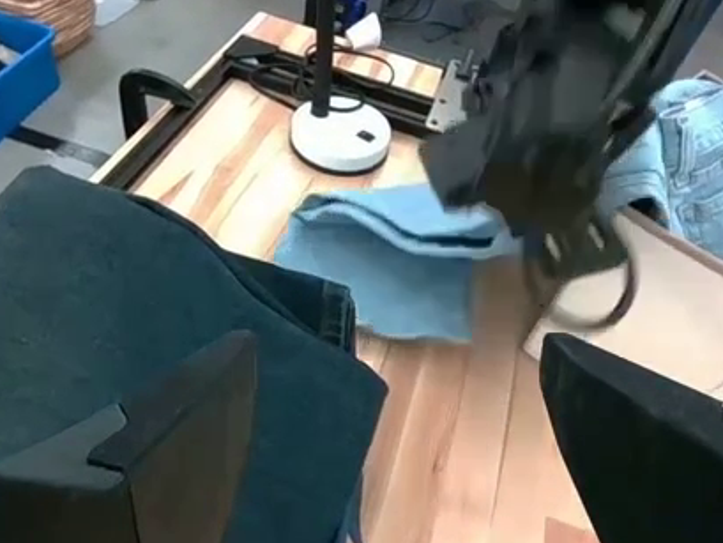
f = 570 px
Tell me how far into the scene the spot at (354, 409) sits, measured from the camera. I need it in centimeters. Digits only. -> 33.1
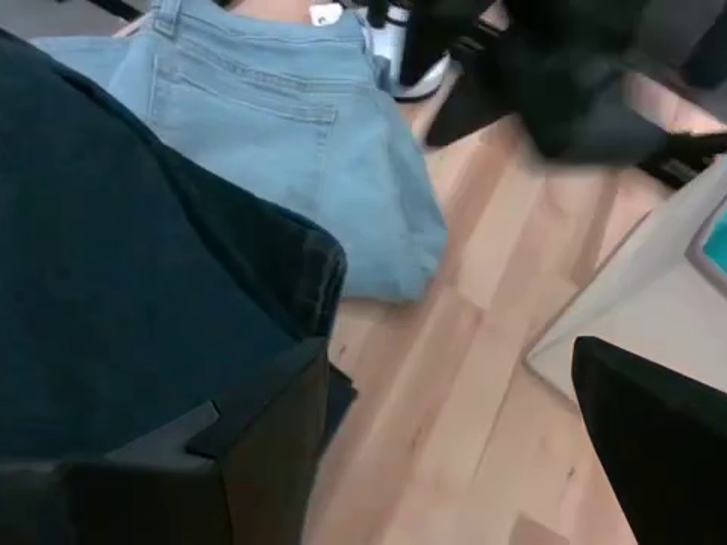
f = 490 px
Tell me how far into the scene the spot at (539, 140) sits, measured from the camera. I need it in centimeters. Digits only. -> 16.2
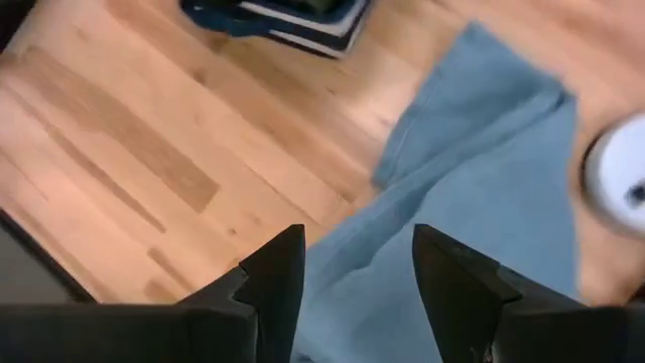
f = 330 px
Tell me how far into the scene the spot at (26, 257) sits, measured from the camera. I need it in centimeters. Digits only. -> 47.5
